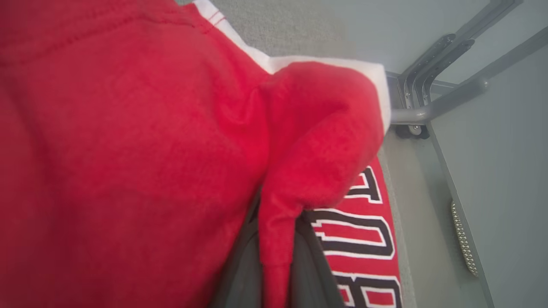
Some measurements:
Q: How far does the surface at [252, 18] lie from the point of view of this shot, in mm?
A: 194 millimetres
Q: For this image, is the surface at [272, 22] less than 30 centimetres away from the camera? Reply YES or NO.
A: YES
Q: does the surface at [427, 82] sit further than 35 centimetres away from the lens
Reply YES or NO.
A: YES
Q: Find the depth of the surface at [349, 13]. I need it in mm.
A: 465 millimetres
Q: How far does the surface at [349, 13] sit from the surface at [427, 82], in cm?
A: 34.4 centimetres
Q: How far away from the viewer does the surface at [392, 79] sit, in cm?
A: 63.2 centimetres
